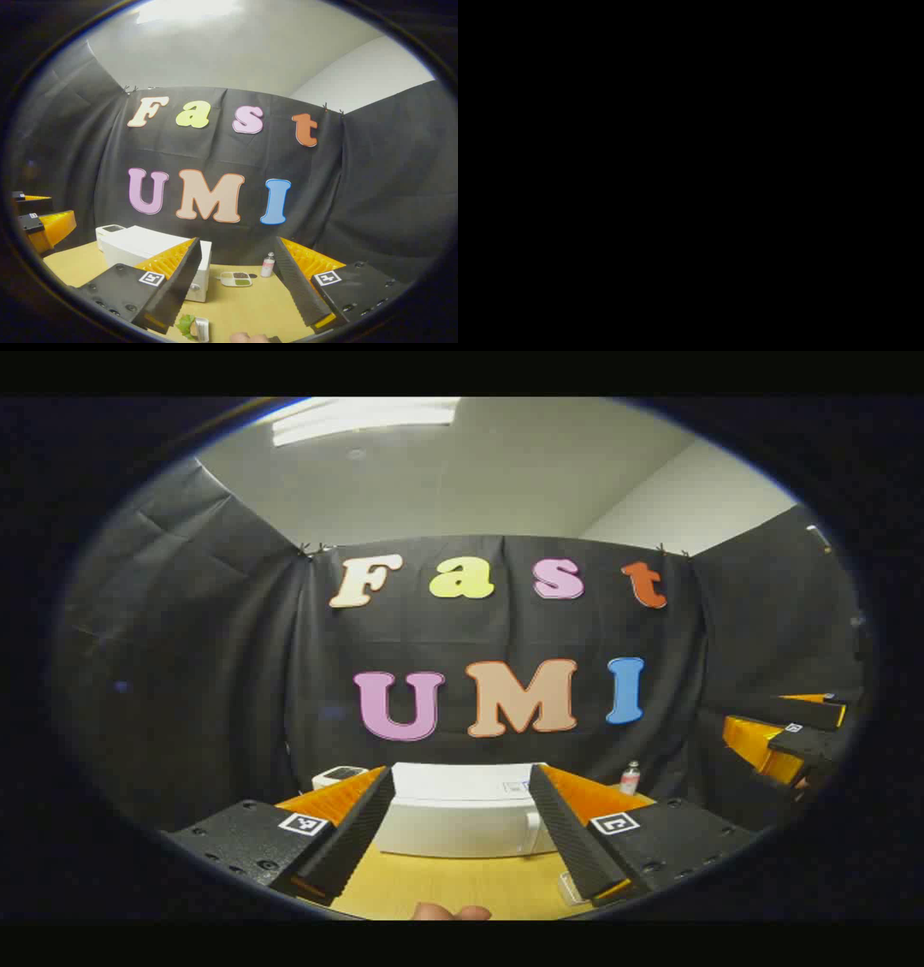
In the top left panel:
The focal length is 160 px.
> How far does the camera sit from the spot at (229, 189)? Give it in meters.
0.851m
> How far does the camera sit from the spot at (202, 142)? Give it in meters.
0.886m
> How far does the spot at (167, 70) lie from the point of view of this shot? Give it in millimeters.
1615mm
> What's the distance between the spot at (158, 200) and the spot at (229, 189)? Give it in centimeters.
42.6cm
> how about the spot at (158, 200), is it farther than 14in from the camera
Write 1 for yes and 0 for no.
1
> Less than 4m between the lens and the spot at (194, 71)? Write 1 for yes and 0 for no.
1
